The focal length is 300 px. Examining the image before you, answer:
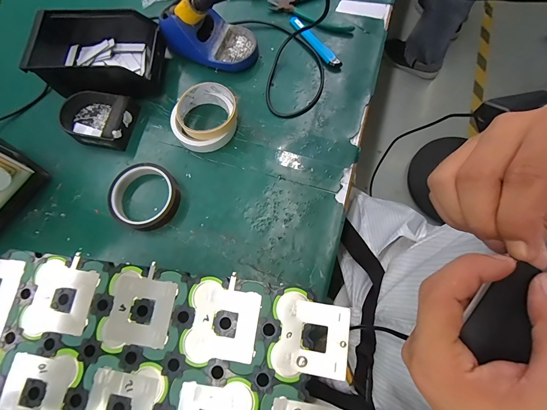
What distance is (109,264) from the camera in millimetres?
254

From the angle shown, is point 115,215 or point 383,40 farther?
point 383,40

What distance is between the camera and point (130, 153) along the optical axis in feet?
1.454

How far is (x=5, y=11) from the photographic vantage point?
533 millimetres

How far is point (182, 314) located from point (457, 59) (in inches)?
59.19

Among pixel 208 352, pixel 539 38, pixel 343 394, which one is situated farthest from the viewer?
pixel 539 38

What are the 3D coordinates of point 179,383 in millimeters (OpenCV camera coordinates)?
(-71, 135, 224)

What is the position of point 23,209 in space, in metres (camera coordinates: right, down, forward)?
(-0.359, 0.006, 0.426)

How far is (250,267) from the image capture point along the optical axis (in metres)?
0.381

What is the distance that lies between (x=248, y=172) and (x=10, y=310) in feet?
0.938

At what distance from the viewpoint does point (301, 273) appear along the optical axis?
375mm

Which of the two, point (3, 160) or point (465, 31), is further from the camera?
point (465, 31)

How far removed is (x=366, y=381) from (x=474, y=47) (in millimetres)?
1476

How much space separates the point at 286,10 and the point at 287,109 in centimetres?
18.8

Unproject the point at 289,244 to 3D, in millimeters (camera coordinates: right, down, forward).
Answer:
(20, 51, 387)

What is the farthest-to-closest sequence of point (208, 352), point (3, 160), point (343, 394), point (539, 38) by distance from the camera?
point (539, 38), point (343, 394), point (3, 160), point (208, 352)

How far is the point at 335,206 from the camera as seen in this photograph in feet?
1.306

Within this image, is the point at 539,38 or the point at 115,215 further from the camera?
the point at 539,38

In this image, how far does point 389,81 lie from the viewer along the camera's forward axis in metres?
1.277

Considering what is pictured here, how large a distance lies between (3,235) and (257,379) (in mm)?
425

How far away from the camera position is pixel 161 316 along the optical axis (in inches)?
9.36

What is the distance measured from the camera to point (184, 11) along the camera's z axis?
409mm

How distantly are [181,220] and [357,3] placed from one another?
454 millimetres
